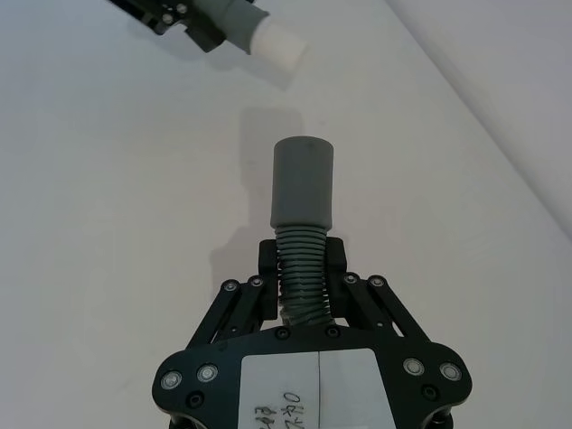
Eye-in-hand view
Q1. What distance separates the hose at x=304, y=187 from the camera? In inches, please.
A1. 6 inches, roughly.

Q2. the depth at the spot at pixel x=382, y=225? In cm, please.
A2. Its depth is about 28 centimeters.

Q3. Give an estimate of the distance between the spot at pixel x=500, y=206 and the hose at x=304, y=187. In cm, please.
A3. It comes to 22 centimeters.

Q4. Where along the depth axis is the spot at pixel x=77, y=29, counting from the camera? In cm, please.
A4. Somewhere near 28 centimeters.

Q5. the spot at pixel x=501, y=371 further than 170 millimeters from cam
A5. Yep

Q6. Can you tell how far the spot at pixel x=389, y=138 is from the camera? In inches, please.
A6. Its depth is about 12 inches.

